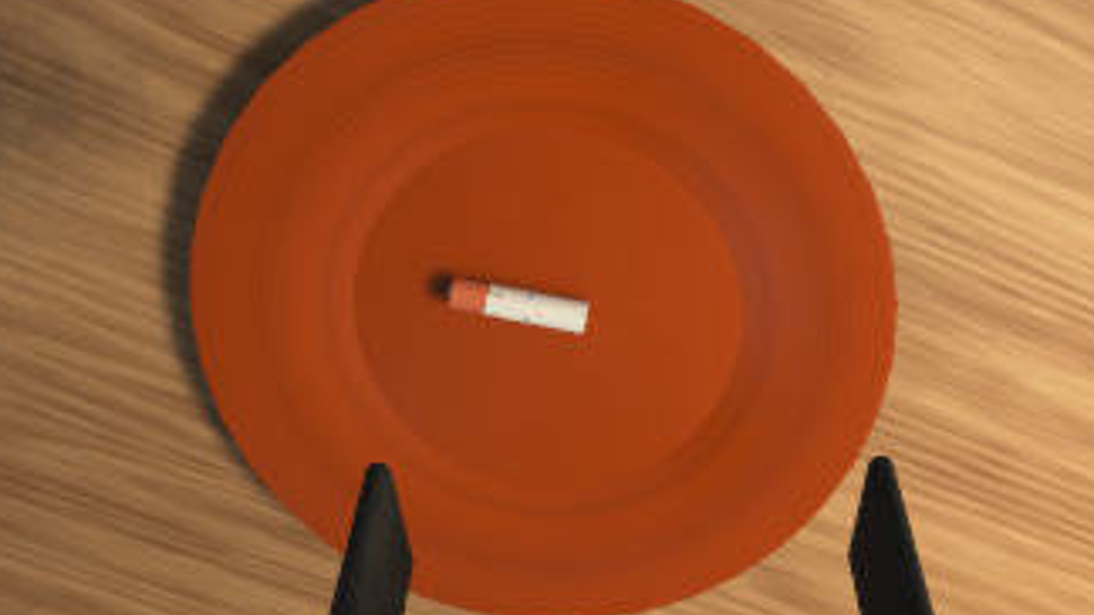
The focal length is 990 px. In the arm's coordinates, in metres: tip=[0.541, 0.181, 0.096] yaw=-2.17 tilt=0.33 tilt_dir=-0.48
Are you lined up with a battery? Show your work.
Battery: pixel (518, 305)
Spot straight below the gripper: (651, 171)
Offset right in the image ≈ -0.042 m
Offset up in the image ≈ -0.042 m
Image right, in the arm's axes = (cos(yaw), sin(yaw)) = (cos(-2.17), sin(-2.17)) = (-0.564, -0.826)
Image up, in the arm's axes = (-sin(yaw), cos(yaw)) = (0.826, -0.564)
Move = offset right * image right + offset up * image up = -0.042 * (-0.564, -0.826) + (-0.042) * (0.826, -0.564) = (-0.011, 0.058) m
New position = tip + move = (0.541, 0.181) + (-0.011, 0.058) = (0.530, 0.239) m
Distance to move = sqrt((-0.011)^2 + 0.058^2) = 0.059 m
Lined up (within 0.02 m)? 0.059 >= 0.02, so no
